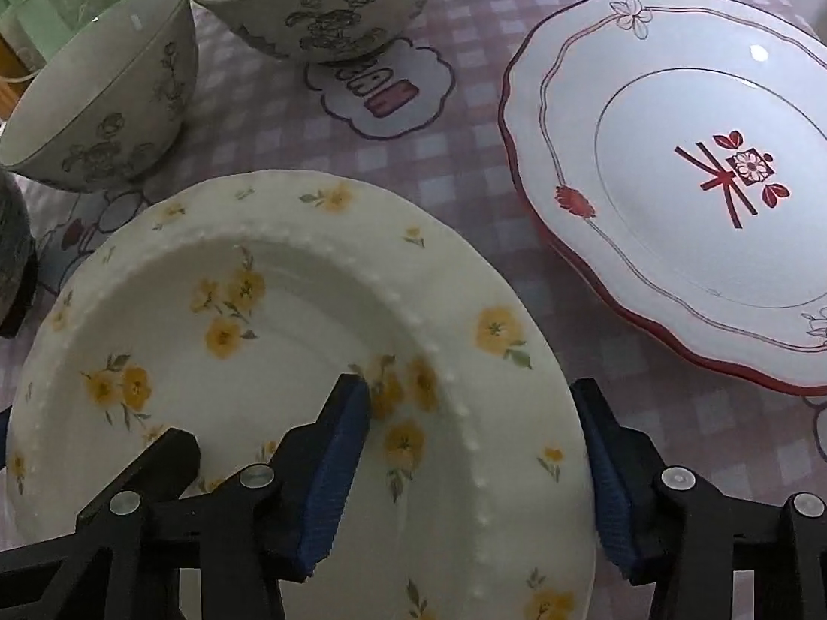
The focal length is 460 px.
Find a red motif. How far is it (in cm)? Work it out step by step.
Pixel: (572, 199)
Endpoints: (556, 190), (595, 214)
Span in pixels = √((595 − 556)² + (214 − 190)²) = 46 px
Actual span ≈ 1.3 cm
Depth = focal length × actual span / span in pixels = 460 × 1.3 / 46 = 13.0 cm
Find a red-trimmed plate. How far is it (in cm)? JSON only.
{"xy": [739, 195], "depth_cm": 14.7}
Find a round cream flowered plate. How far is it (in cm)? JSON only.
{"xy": [217, 317], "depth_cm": 13.8}
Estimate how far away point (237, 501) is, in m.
0.068
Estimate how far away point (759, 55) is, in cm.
16.2
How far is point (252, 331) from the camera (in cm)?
13.7
